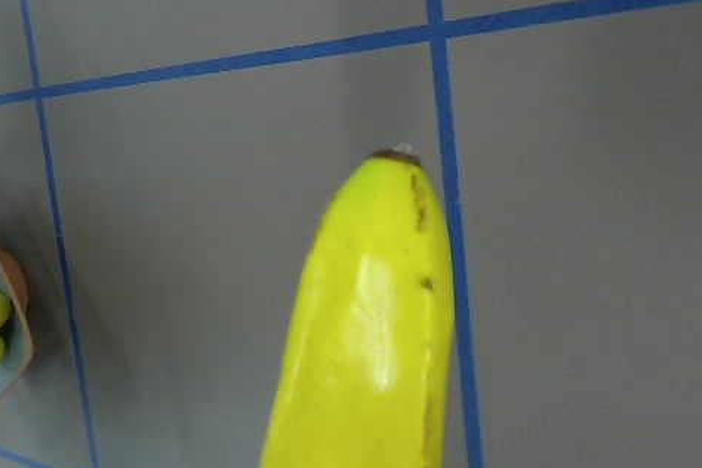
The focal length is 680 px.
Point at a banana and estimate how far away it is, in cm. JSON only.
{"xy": [353, 452], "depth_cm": 14.1}
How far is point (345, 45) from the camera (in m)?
0.445
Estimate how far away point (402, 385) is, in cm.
14.2
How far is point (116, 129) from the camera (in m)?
0.593
